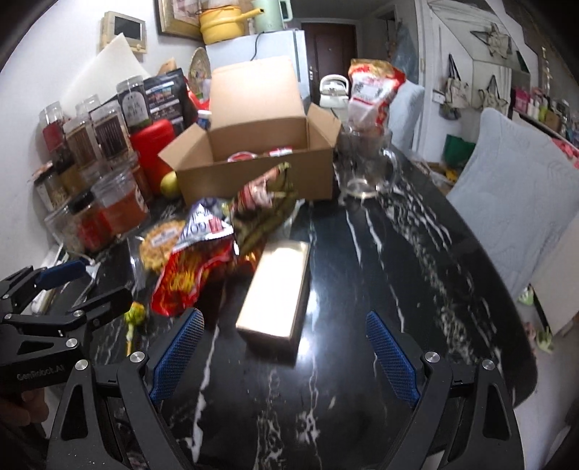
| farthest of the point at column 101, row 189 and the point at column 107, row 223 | point at column 107, row 223 |
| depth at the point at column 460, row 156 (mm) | 1504 |
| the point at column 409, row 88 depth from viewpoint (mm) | 547 |
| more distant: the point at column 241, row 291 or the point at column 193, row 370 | point at column 241, row 291 |
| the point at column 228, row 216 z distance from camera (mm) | 244 |
